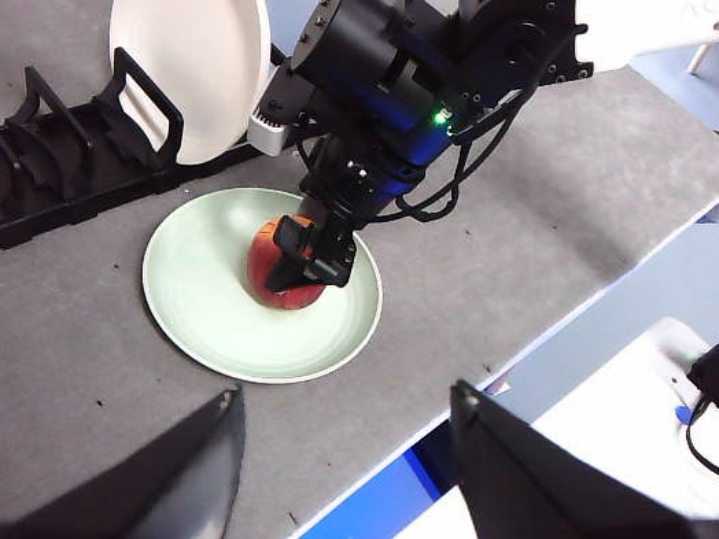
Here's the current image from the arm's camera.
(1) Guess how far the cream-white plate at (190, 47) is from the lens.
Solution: The depth is 56.5 centimeters.
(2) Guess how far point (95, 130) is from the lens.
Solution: The depth is 58.0 centimeters.
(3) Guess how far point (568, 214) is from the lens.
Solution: The depth is 70.9 centimeters.
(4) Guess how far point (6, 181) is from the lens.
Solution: The depth is 50.7 centimeters.
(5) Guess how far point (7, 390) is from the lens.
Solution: The depth is 43.1 centimeters.
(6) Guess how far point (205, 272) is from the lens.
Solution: The depth is 52.9 centimeters.
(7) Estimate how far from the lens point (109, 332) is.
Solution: Somewhere near 47.8 centimeters.
